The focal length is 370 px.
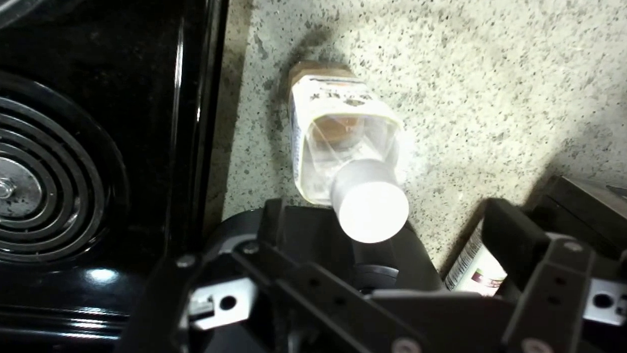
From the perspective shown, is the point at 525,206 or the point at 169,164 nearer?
the point at 169,164

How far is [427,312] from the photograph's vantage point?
91mm

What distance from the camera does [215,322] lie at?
0.376ft

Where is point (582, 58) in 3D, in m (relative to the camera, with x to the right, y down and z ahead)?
(0.256, -0.112, 0.349)

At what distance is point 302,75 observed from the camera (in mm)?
273

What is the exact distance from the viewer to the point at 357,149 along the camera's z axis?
0.604ft

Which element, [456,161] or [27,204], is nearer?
[27,204]

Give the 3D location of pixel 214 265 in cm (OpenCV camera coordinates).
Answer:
(-3.1, 2.8, 11.6)

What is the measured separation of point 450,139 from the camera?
1.231 ft

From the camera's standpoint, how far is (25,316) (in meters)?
0.35

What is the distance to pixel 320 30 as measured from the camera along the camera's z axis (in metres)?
0.32

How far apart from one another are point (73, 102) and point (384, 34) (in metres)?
0.26

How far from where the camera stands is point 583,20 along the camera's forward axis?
33.3 centimetres

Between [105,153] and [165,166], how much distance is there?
0.04 m

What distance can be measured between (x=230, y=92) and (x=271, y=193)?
0.366 ft

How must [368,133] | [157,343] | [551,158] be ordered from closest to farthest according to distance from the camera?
[157,343] → [368,133] → [551,158]

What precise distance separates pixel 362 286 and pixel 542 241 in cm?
14.2

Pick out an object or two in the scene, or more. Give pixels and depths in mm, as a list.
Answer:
- coil burner [49,190]: 297 mm
